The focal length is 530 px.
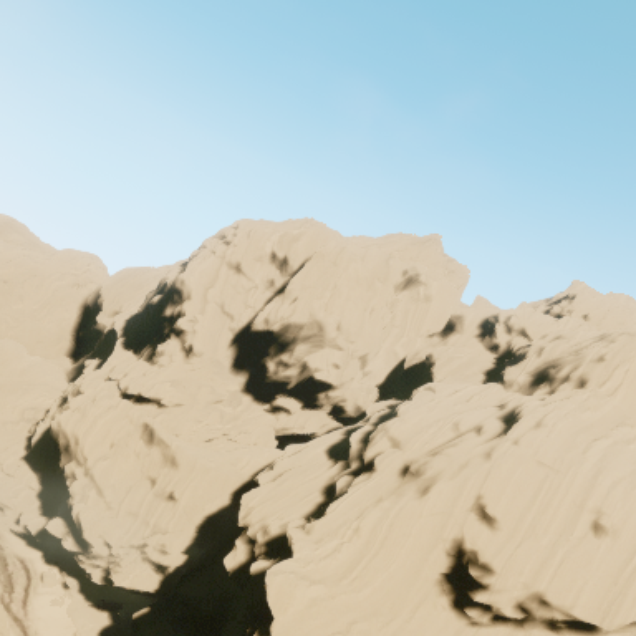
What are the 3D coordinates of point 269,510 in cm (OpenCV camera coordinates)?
(-368, 1434, 3763)

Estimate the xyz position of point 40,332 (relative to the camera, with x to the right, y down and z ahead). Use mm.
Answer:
(-38112, 2047, 69279)

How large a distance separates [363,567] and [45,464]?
35.4 metres

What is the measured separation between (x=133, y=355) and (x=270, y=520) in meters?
26.0

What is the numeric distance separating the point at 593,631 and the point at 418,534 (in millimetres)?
10044

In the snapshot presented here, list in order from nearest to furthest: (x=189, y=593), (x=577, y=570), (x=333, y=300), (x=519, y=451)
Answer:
(x=577, y=570) < (x=519, y=451) < (x=189, y=593) < (x=333, y=300)

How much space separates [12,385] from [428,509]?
48627 mm

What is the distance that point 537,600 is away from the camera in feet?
94.0

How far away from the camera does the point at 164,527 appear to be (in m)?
42.3

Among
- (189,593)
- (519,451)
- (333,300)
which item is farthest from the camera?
(333,300)

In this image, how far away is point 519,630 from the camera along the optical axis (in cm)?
2928

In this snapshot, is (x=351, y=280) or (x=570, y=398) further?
(x=351, y=280)

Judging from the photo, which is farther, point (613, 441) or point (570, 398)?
point (570, 398)

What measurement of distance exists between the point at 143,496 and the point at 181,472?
4249mm

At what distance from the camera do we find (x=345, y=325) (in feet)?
168

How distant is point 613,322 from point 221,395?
135ft

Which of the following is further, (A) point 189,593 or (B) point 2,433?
(B) point 2,433

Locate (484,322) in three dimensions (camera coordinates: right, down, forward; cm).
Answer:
(1750, 82, 5919)

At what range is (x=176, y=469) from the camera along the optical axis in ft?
144

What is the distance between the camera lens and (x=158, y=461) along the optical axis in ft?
147

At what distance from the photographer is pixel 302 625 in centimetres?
2721

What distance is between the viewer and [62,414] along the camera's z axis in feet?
152

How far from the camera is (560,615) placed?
28304mm
